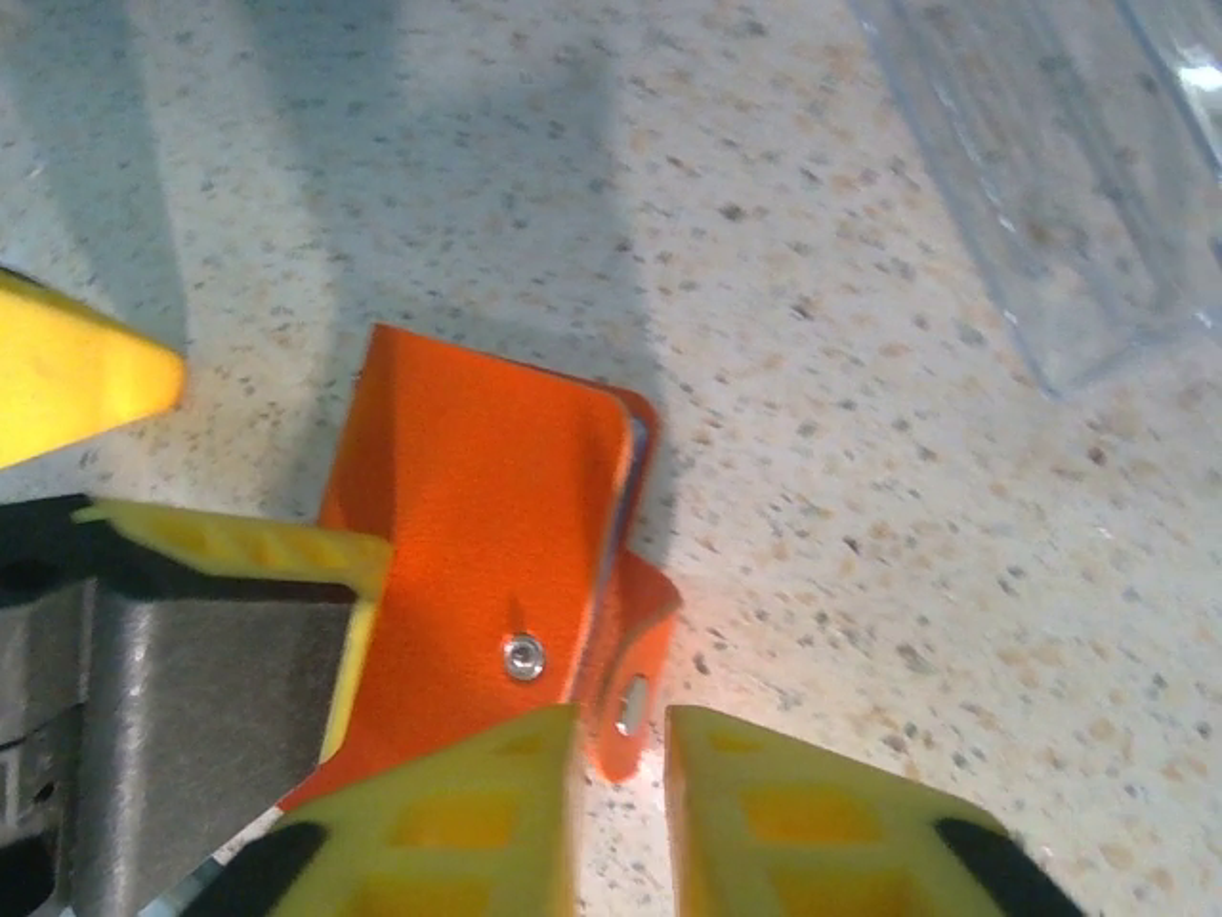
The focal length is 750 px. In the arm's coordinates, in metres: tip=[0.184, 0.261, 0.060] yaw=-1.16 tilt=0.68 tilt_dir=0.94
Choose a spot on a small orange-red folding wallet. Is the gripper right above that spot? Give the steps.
Small orange-red folding wallet: at (499, 469)
Spot straight below the gripper: (727, 678)
Offset right in the image ≈ -0.036 m
Offset up in the image ≈ 0.040 m
Image right, in the arm's axes = (cos(yaw), sin(yaw)) = (cos(-1.16), sin(-1.16)) = (0.399, -0.917)
Image up, in the arm's axes = (-sin(yaw), cos(yaw)) = (0.917, 0.399)
Move = offset right * image right + offset up * image up = -0.036 * (0.399, -0.917) + 0.040 * (0.917, 0.399) = (0.022, 0.049) m
Target = tip + move = (0.184, 0.261) + (0.022, 0.049) = (0.206, 0.310) m
Distance to move = sqrt(0.022^2 + 0.049^2) = 0.054 m
Lined up (within 0.02 m)? 0.054 >= 0.02, so no
